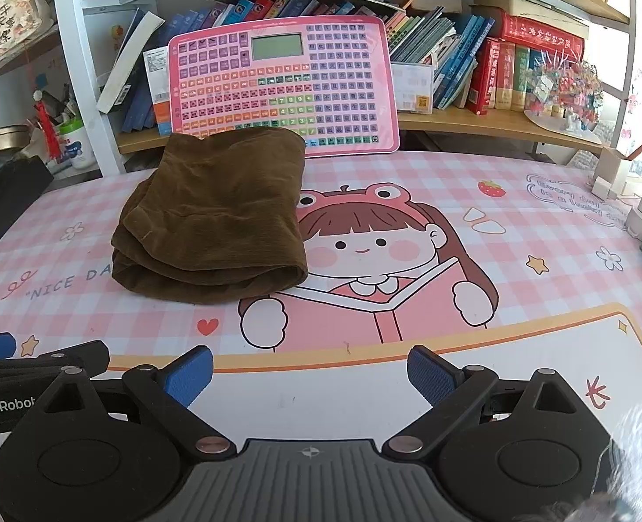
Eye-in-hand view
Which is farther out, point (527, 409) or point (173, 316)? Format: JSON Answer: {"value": "point (173, 316)"}
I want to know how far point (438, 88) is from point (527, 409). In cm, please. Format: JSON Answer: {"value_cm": 54.4}
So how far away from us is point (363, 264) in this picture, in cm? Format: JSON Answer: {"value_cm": 27.5}
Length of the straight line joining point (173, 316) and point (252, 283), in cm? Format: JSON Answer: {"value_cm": 6.9}
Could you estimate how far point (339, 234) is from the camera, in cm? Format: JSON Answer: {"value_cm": 30.5}
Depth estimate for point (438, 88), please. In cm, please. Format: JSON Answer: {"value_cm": 47.2}
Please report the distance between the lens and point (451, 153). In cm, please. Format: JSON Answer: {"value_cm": 44.7}
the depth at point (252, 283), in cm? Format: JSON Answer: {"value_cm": 25.5}
